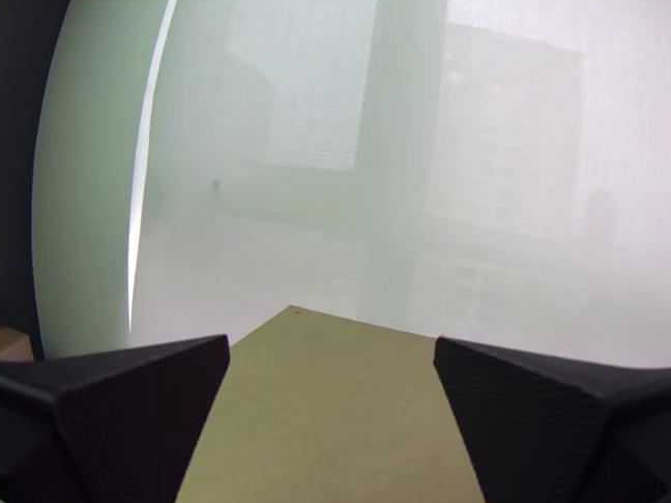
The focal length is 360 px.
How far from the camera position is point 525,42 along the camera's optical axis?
0.462m

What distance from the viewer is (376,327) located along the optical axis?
0.567 m

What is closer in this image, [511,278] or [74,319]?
[511,278]

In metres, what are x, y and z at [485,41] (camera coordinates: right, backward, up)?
(0.246, -0.478, 0.346)

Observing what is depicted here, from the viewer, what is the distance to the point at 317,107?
55.7cm

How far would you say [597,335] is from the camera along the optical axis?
49.4 centimetres

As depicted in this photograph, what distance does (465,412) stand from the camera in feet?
0.280

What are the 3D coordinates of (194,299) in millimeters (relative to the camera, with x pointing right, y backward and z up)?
(-278, -664, -95)

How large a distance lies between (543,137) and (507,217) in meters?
0.148

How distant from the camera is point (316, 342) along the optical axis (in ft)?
1.598

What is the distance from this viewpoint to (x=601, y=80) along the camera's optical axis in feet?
1.434

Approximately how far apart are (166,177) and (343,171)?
0.355m

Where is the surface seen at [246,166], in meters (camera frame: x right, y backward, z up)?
(-0.154, -0.599, 0.149)

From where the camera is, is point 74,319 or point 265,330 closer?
point 265,330

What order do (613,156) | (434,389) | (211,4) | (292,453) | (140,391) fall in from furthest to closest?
1. (211,4)
2. (613,156)
3. (434,389)
4. (292,453)
5. (140,391)

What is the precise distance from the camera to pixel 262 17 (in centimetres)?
55.2

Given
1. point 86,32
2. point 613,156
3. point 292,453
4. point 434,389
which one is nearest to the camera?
point 292,453

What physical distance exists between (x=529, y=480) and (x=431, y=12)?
0.637 metres

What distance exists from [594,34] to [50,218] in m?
1.338

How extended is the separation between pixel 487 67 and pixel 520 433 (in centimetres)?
57.9

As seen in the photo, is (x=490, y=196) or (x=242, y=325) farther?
(x=242, y=325)

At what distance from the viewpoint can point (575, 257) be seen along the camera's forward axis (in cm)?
49.4

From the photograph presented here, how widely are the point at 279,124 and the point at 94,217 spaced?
1.679ft
